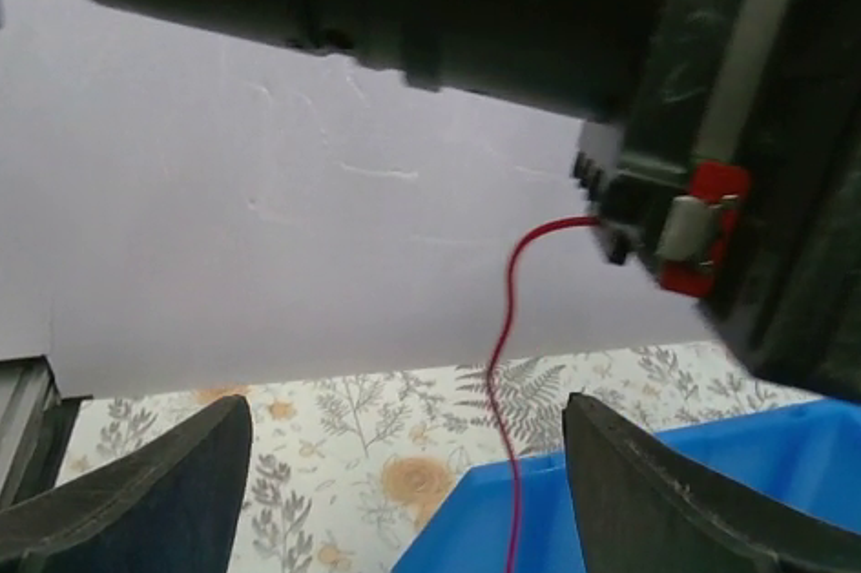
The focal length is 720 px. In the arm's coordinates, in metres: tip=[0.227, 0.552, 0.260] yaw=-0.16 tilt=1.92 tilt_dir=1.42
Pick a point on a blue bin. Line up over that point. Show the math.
Blue bin: at (823, 457)
Where the gripper would land: (406, 412)
Gap right in the picture ~ 0.210 m
Gap up in the picture ~ 0.157 m (as if seen from straight overhead; perspective puts the point's pixel below the landing spot)
Picture right, in the arm's axes = (cos(yaw), sin(yaw)) = (cos(-0.16), sin(-0.16)) = (0.987, -0.159)
Picture up, in the arm's axes = (-sin(yaw), cos(yaw)) = (0.159, 0.987)
Move = gap right * picture right + gap up * picture up = 0.210 * (0.987, -0.159) + 0.157 * (0.159, 0.987) = (0.232, 0.122) m
New position = tip + move = (0.227, 0.552) + (0.232, 0.122) = (0.459, 0.674) m
Distance to move = sqrt(0.232**2 + 0.122**2) = 0.262 m
Lined up to begin with (within 0.02 m)? 0.262 >= 0.02, so no
